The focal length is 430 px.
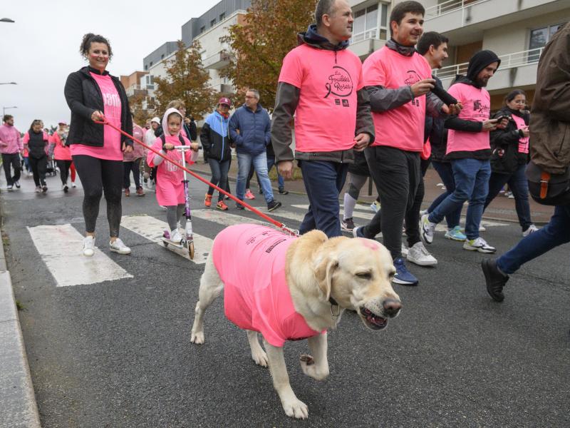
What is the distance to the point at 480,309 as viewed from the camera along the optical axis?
11.2 ft

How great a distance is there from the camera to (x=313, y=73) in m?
3.20

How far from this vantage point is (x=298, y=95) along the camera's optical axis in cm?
328

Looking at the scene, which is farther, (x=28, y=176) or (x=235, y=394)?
(x=28, y=176)

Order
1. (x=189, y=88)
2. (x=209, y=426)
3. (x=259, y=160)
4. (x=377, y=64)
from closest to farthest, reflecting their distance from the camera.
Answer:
(x=209, y=426), (x=377, y=64), (x=259, y=160), (x=189, y=88)

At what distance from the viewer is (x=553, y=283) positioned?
4.08m

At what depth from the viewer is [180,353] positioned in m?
2.73

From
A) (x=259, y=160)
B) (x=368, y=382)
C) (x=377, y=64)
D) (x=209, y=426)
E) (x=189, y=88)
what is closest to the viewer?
(x=209, y=426)

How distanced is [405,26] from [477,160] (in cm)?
207

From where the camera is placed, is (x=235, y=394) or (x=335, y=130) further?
(x=335, y=130)

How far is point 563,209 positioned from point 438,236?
343cm

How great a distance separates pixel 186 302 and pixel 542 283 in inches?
132

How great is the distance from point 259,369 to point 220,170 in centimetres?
720

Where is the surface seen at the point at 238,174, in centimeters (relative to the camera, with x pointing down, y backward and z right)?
(-87, -948, -102)

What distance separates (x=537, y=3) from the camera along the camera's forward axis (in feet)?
60.6

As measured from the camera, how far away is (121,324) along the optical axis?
3.17m

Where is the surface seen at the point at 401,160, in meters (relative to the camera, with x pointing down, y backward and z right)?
(-0.47, -3.70, 1.02)

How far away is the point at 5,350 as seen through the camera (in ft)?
8.27

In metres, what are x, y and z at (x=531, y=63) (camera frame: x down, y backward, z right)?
(-6.72, -18.80, 10.98)

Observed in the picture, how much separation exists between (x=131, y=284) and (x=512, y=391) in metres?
3.23

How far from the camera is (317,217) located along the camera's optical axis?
334 cm

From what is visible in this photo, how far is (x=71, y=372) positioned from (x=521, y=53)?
2268cm

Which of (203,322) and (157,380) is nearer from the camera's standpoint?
(157,380)
